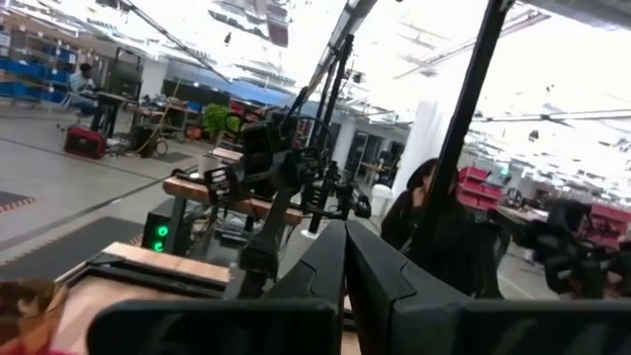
d_depth(the surface at (351, 108), the surface at (216, 234)) = 2.34 m
measured depth of the surface at (149, 27) = 5.22 m
camera range to the surface at (106, 76) = 5.19 m
estimated depth of the surface at (20, 55) = 4.84 m
the surface at (396, 116) camera distance = 5.16 m
measured depth of the surface at (43, 97) = 5.10 m
